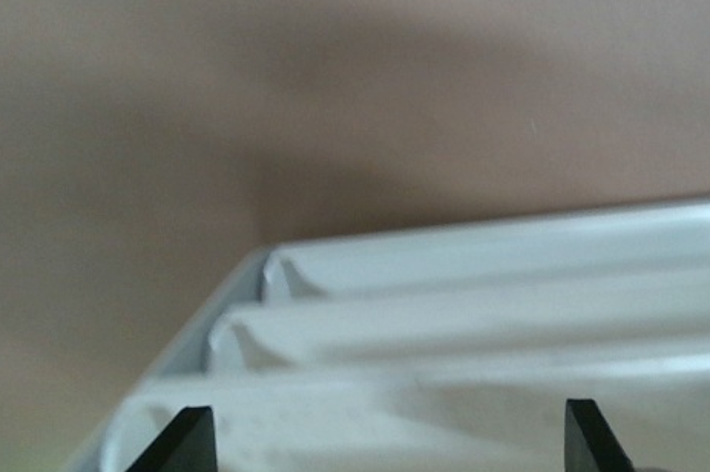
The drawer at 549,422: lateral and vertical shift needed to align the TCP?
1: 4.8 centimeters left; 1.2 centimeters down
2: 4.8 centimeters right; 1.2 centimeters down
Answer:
2
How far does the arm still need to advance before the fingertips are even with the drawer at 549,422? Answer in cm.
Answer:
2.1 centimeters.
